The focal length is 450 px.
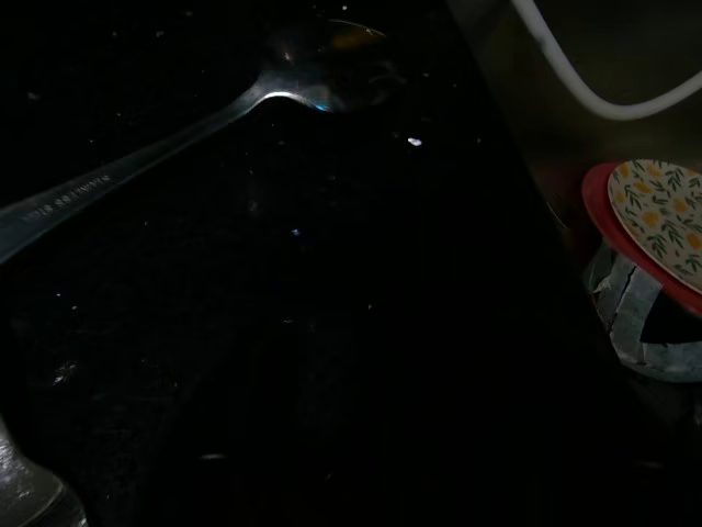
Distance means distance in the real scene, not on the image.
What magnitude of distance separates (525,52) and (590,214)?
143 millimetres

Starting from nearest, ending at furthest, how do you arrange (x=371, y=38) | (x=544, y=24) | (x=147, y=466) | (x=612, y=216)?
(x=147, y=466), (x=371, y=38), (x=544, y=24), (x=612, y=216)

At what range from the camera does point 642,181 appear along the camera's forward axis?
16.40 inches

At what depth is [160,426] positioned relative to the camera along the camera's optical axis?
0.09 m

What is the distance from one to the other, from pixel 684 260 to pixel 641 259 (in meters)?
0.05

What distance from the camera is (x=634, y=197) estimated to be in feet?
1.31

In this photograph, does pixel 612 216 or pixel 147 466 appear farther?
pixel 612 216

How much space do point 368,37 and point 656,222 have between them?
1.172 feet

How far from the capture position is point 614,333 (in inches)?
12.12

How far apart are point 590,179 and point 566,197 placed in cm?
2.4

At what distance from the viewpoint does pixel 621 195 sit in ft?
1.29

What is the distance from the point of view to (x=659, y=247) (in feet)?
1.20

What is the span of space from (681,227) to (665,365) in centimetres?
16.5

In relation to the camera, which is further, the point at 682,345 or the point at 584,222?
the point at 584,222

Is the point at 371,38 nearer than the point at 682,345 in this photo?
Yes

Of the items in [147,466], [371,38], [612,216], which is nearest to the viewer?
[147,466]

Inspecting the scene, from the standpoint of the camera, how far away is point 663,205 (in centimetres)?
40.4

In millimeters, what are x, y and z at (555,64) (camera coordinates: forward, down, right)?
(293, -131, 132)

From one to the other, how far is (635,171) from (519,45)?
21.0 cm

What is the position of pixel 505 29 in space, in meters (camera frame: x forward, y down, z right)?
(0.282, -0.148, 0.095)

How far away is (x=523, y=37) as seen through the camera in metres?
0.29

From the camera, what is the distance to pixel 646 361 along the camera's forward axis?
0.30 meters

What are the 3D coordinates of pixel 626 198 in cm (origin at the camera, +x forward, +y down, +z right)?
(39.5, -5.7, 24.1)
